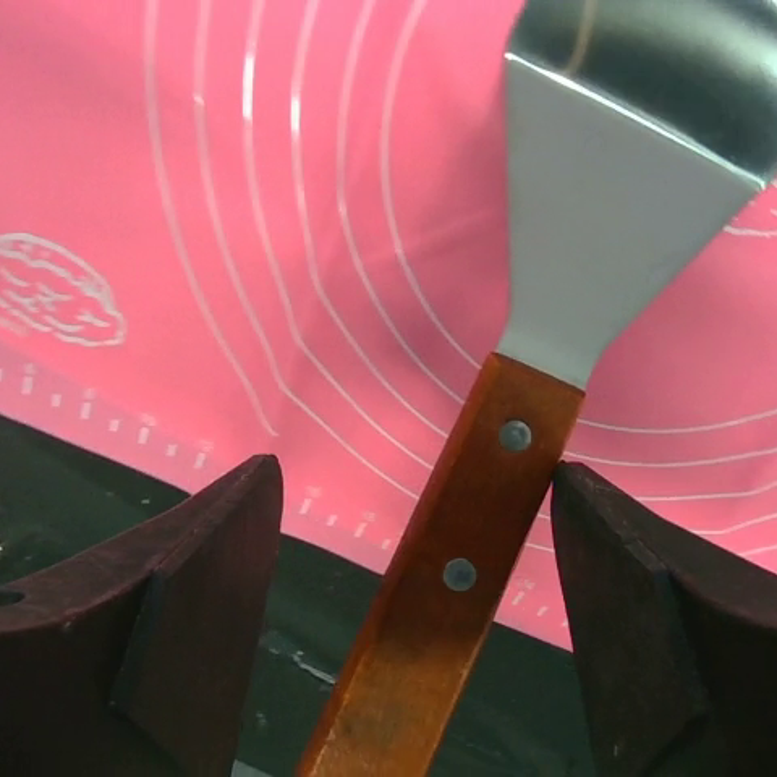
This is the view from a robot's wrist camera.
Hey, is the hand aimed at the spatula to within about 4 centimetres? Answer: no
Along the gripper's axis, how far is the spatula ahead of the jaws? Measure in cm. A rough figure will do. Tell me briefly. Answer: Estimated 5 centimetres.
